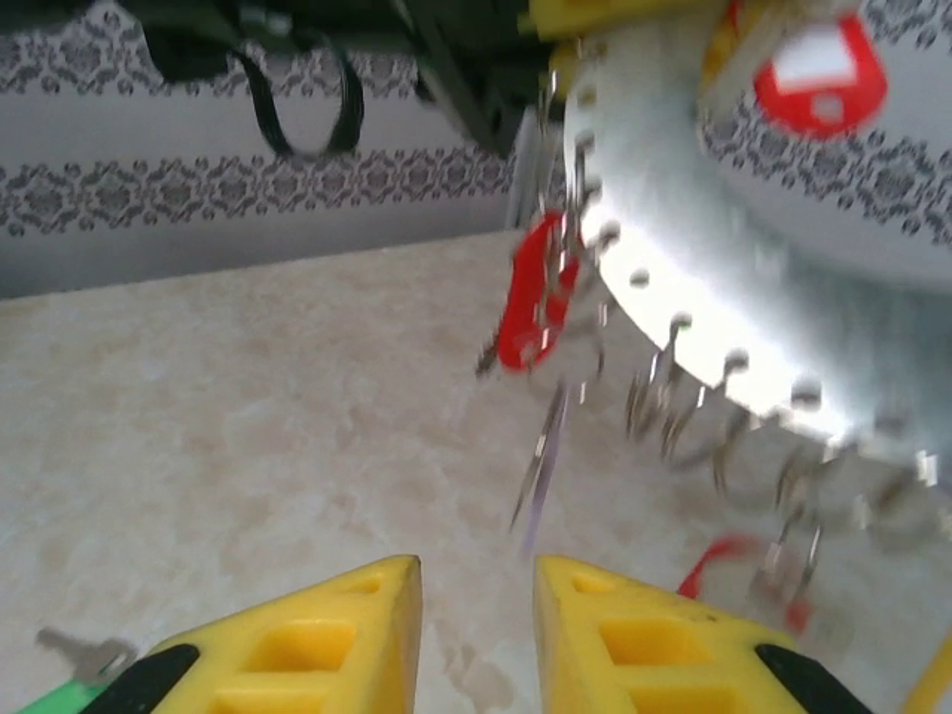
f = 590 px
What vertical jog, in the gripper's frame, puts the fingertips in line with the metal plate at (857, 335)? No need to be exact. Answer: up 38 mm
Does aligning the hand with the metal plate at (857, 335) involve moving right? Answer yes or no. Answer: yes
Please estimate how far the metal plate at (857, 335) lies ahead of the gripper tips along its pointing axis. No need to be exact. Answer: about 12 mm
